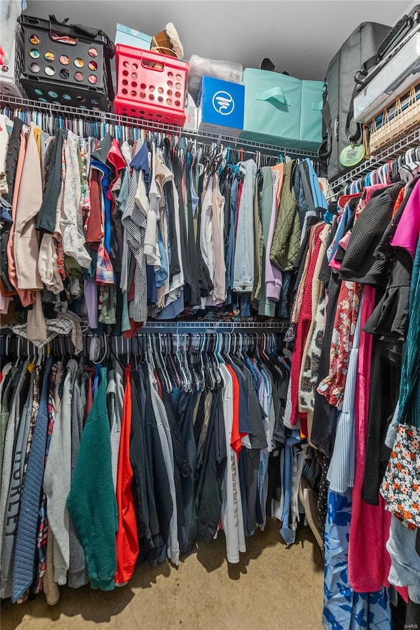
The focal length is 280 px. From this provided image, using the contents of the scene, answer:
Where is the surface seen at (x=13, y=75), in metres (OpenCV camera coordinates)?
(-0.84, -1.03, 1.20)

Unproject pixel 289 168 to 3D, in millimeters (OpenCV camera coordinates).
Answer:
(427, -783, 1492)

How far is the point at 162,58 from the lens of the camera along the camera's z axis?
1.36 metres

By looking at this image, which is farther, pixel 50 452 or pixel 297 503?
pixel 297 503

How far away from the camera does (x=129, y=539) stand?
129 centimetres

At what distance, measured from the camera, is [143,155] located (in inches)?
47.6

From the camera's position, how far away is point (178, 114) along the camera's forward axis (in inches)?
54.9

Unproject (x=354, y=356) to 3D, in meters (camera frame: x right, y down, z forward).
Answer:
(0.50, 0.14, 0.97)

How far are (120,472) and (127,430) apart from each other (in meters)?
0.18

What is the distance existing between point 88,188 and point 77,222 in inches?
6.6

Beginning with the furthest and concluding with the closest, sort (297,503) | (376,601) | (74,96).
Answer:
(297,503) → (74,96) → (376,601)

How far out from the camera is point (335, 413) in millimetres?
1058

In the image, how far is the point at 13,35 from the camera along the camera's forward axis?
3.96ft

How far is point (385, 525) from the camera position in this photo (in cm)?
95

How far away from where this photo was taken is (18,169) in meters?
1.07

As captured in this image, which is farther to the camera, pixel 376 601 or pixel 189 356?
pixel 189 356

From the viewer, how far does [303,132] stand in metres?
1.64

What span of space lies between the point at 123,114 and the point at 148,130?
0.14 m

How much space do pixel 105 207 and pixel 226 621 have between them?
1880 mm

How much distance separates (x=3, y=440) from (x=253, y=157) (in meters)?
1.96

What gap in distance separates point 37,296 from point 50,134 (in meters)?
0.77

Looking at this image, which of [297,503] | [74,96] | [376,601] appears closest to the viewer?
[376,601]
